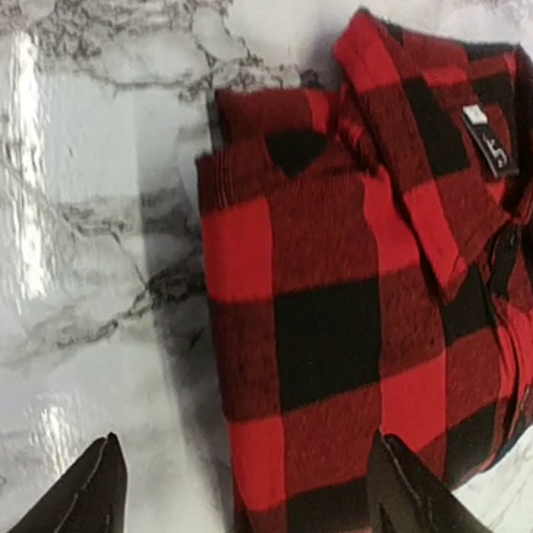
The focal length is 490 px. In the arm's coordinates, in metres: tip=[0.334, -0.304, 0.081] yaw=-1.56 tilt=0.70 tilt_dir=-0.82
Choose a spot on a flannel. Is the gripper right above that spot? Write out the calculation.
Flannel: pixel (394, 284)
Spot straight below the gripper: (130, 370)
Error right in the image ≈ 0.074 m
Error up in the image ≈ 0.028 m
Image right, in the arm's axes = (cos(yaw), sin(yaw)) = (cos(-1.56), sin(-1.56)) = (0.011, -1.000)
Image up, in the arm's axes = (-sin(yaw), cos(yaw)) = (1.000, 0.011)
Move = error right × image right + error up × image up = 0.074 × (0.011, -1.000) + 0.028 × (1.000, 0.011) = (0.029, -0.074) m
Goal = tip + move = (0.334, -0.304) + (0.029, -0.074) = (0.363, -0.378) m
Length of the move = √(0.029² + (-0.074)²) = 0.079 m
Lined up (within 0.02 m)? 0.079 ≥ 0.02, so no
